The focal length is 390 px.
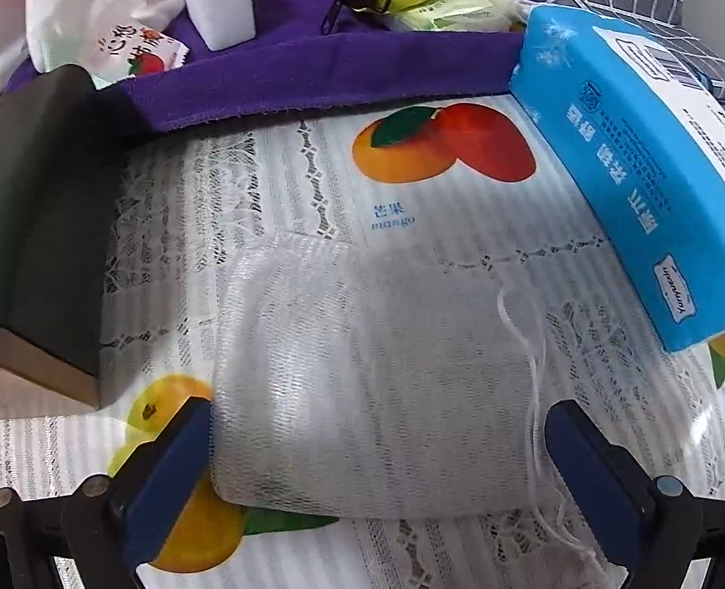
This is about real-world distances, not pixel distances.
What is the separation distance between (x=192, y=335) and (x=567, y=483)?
125mm

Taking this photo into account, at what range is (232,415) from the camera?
4.46 inches

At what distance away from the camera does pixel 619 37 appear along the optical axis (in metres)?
0.120

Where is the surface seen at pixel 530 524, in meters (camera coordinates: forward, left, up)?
(0.098, -0.051, -0.071)

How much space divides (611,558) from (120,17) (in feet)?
1.028

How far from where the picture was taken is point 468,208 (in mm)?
148

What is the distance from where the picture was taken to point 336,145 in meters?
0.159

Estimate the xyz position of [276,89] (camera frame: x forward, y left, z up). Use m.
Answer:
(0.144, 0.037, 0.084)

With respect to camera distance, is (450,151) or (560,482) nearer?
(560,482)

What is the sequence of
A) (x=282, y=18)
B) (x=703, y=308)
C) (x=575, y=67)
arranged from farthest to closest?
(x=282, y=18)
(x=575, y=67)
(x=703, y=308)

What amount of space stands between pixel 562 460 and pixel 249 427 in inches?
3.64

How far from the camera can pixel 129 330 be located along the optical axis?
12.4 cm

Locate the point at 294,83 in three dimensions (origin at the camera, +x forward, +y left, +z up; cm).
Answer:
(14.5, 2.9, 8.7)

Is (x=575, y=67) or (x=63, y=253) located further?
(x=575, y=67)

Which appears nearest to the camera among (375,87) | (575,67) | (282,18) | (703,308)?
(703,308)

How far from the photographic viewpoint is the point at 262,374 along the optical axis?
11.9 centimetres

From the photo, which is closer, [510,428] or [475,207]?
[510,428]

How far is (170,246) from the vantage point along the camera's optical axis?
5.46 inches

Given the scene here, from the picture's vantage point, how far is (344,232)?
14.2 centimetres

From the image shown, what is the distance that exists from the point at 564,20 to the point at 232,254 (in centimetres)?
17.0

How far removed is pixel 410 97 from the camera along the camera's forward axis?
174mm

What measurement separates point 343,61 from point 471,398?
0.139m

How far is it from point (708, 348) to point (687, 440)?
4.6 centimetres
